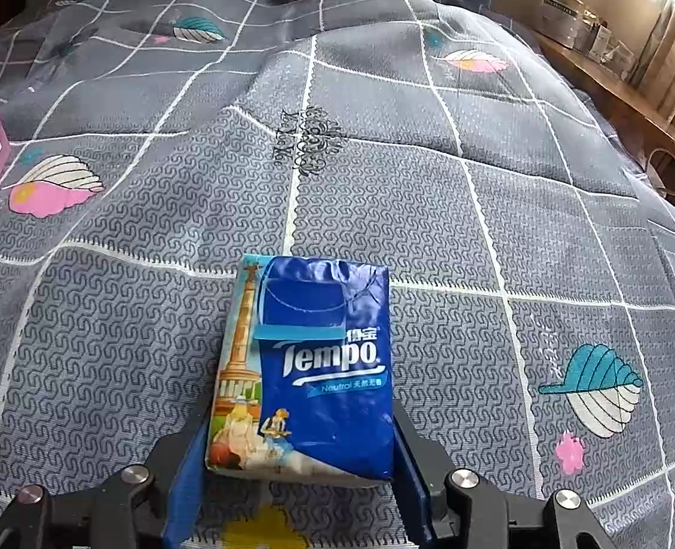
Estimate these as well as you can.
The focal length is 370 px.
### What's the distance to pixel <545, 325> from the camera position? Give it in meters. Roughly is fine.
0.16 m.

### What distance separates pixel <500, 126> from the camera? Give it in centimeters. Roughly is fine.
26 cm.

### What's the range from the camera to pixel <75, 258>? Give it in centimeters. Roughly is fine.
13 cm.

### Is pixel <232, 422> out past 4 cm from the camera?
Yes.

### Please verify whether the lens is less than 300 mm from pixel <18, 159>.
Yes.

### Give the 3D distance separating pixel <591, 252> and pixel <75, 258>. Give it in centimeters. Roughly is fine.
29 cm.

